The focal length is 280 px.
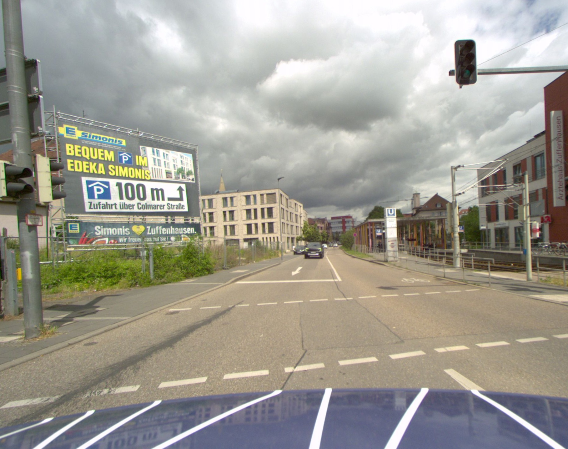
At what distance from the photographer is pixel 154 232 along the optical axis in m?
16.2

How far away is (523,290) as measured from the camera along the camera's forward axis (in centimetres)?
778

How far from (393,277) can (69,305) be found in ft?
39.5

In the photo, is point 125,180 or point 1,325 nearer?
point 1,325

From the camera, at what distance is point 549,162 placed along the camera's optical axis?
81.7ft

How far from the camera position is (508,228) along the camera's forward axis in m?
33.4

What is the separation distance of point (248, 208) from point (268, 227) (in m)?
6.92

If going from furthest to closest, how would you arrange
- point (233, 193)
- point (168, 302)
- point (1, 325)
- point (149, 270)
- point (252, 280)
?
point (233, 193), point (252, 280), point (149, 270), point (168, 302), point (1, 325)

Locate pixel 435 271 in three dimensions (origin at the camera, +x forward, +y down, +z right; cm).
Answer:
(1485, 265, 865)

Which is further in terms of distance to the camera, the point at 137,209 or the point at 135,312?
the point at 137,209

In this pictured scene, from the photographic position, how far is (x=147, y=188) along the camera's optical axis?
16157 mm

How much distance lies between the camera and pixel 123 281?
39.0 ft

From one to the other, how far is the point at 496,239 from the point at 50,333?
150ft

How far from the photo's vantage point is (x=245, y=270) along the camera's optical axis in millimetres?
17926

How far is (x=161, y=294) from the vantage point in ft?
35.0

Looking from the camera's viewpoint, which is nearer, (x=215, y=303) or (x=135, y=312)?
(x=135, y=312)

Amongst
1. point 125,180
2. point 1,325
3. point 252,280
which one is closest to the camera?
point 1,325

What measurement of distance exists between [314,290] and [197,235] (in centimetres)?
990

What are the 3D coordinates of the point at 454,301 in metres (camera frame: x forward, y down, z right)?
(7.05, 2.11, 4.71)

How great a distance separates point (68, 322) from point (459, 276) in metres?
13.9

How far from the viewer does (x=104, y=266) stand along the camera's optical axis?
12402mm

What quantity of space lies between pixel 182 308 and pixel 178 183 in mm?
10525

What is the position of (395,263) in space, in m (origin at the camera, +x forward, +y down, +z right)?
(18.85, 2.74, 7.93)
